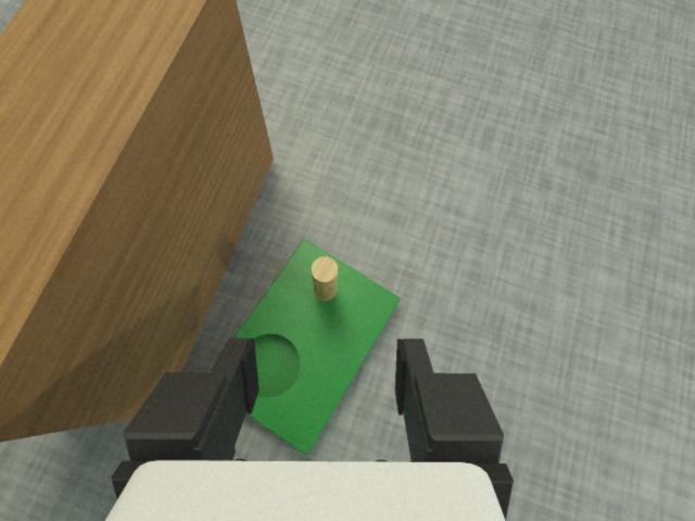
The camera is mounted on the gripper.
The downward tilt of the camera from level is 73 degrees.
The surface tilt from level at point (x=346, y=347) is 0 degrees.
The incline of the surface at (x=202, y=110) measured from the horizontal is 90 degrees.
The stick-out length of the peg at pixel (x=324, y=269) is 4.4 cm.
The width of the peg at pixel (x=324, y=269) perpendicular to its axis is 1.2 cm.
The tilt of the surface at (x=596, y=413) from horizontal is 0 degrees.
